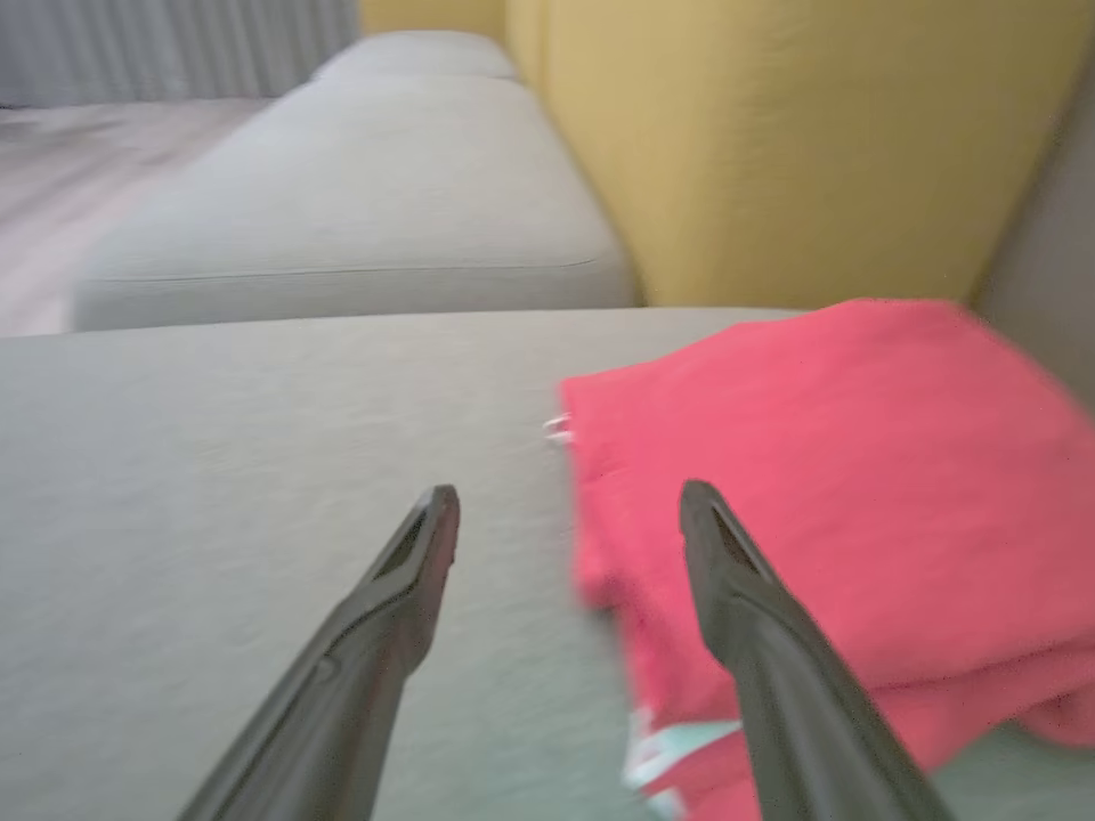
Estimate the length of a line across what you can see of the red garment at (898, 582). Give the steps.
Real size: about 16.2 cm
Opposite edges: (840, 303), (937, 767)
Size in pixels = sqrt((937 - 840)^2 + (767 - 303)^2) = 474 px
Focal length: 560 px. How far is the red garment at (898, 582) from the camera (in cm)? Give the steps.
Depth = focal length * real size / size in pixels = 560 * 16.2 / 474 = 19.1 cm
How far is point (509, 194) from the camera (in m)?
0.625
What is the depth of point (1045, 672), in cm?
15.4
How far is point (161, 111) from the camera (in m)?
2.651
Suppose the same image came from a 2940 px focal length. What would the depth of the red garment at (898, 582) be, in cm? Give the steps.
Depth = focal length * real size / size in pixels = 2940 * 16.2 / 474 = 100.5 cm
